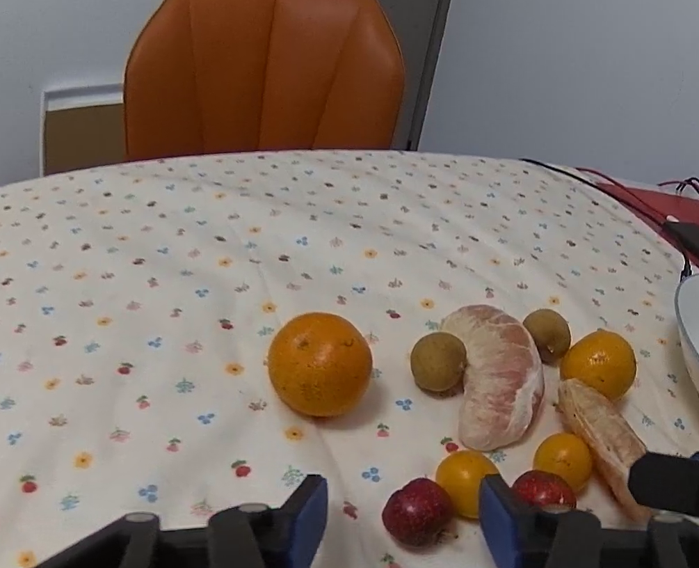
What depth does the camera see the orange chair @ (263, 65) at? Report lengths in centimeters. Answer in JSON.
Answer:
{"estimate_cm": 87.7}
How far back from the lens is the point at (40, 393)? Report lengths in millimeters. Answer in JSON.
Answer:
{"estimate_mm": 203}
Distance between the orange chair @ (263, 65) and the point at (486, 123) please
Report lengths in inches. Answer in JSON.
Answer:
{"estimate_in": 35.6}
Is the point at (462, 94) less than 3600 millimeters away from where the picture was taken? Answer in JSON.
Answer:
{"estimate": true}
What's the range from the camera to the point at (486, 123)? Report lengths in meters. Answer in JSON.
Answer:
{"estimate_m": 1.559}
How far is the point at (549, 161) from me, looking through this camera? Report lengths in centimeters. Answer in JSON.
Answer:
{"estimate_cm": 128.9}
